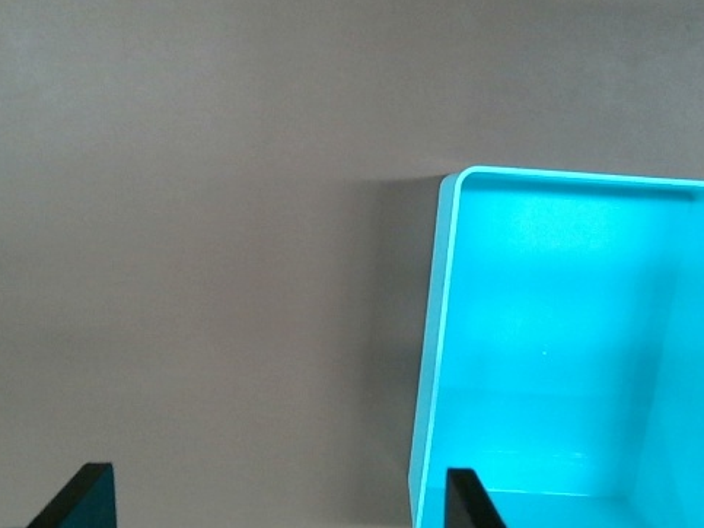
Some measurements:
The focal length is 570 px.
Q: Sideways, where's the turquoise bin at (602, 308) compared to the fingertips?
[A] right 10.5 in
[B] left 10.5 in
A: A
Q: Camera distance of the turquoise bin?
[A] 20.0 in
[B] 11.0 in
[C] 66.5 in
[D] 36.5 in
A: A
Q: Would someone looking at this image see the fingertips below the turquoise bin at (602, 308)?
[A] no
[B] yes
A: B
